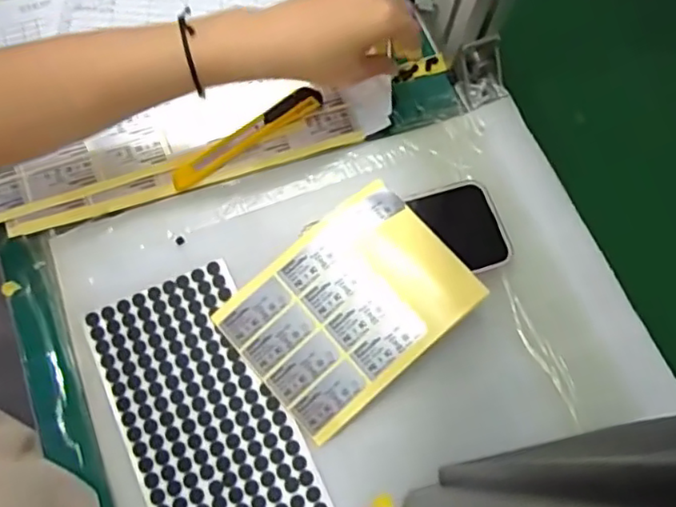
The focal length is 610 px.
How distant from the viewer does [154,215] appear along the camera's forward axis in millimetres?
474

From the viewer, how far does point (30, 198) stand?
47.3 centimetres

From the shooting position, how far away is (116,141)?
0.491 m

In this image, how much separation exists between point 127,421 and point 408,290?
212mm

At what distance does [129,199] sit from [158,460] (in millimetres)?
198

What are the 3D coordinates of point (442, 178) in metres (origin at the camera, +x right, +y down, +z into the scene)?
(0.082, -0.059, 0.483)

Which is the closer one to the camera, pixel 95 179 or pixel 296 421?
pixel 296 421

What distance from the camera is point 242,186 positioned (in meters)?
0.490

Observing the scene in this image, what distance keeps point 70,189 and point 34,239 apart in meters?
0.046

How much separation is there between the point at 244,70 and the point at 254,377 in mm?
211

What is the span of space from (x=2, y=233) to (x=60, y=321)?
86 millimetres

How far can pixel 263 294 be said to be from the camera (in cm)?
44.0

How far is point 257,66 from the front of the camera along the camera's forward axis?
405mm

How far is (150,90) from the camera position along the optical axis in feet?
1.297

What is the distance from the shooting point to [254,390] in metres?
0.428

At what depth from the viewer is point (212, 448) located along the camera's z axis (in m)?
0.413

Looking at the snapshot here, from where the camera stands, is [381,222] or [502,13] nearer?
[381,222]

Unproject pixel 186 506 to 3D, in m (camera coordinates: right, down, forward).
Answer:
(-0.099, 0.166, 0.400)

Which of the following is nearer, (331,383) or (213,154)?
(331,383)

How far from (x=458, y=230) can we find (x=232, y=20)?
22.0 centimetres

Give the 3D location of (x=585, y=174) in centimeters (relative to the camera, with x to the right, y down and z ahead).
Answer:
(25.4, -8.1, 62.9)
